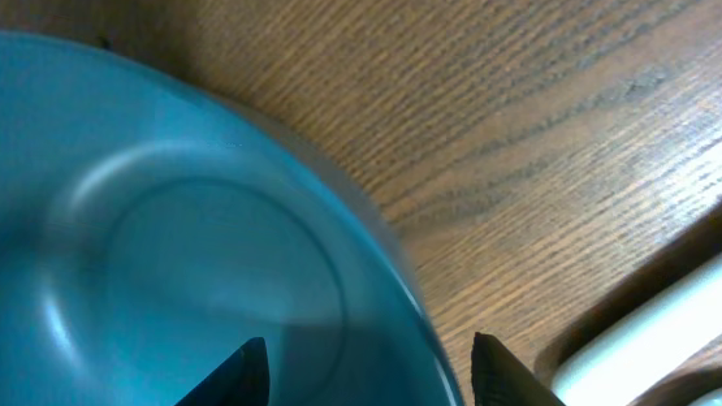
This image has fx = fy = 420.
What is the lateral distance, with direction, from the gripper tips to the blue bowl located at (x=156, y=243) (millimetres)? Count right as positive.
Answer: -69
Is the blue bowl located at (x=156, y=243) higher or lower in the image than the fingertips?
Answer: higher
